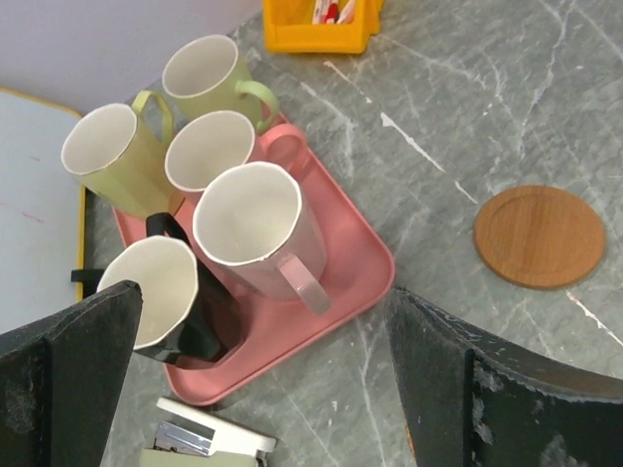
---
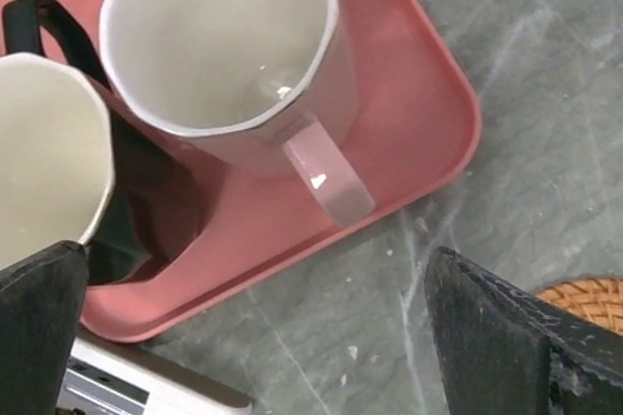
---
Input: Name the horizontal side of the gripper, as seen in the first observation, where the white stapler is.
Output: Left.
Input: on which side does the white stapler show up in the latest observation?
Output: Left.
